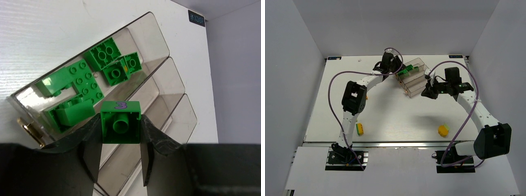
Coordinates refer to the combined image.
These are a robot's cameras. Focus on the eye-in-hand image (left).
Query: Camera-to-dark green brick at (x=121, y=121) range? A rough figure will do. Say it as you would aloud.
Result: Five inches.
Query: Find the difference in distance from the camera, the point at (x=147, y=86) versus the point at (x=146, y=27). A rough figure will do. Say it as you would aloud.
Result: Two inches.
Query: How far is the point at (x=241, y=26) from where the picture was taken? A rough figure will do. Say it as you would aloud.
Result: Twenty inches.
